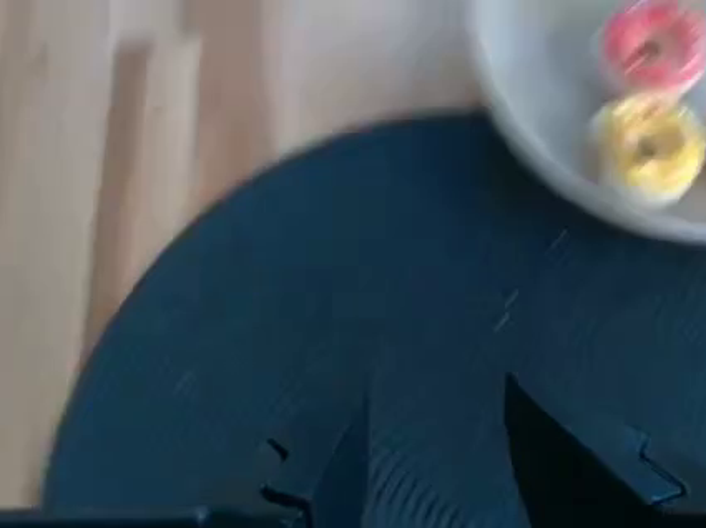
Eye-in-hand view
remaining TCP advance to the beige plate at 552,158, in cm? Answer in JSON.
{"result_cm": 12.2}

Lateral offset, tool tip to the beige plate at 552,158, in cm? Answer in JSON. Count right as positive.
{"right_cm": 5.1}

